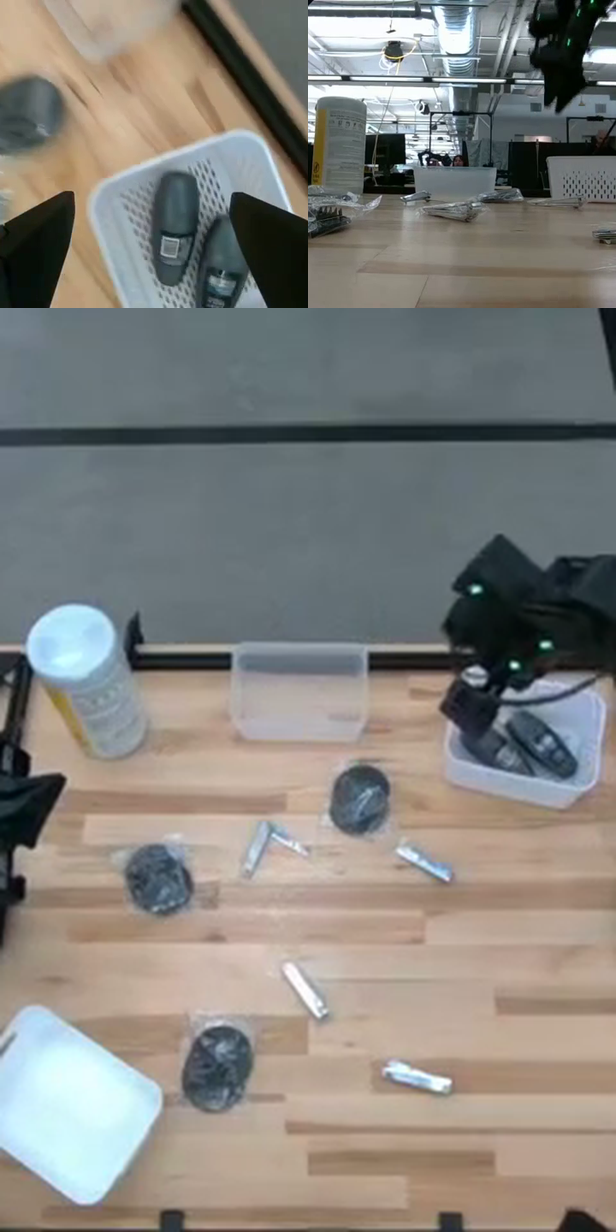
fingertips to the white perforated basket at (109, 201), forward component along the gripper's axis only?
167 millimeters.
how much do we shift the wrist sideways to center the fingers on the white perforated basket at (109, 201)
30 millimeters left.
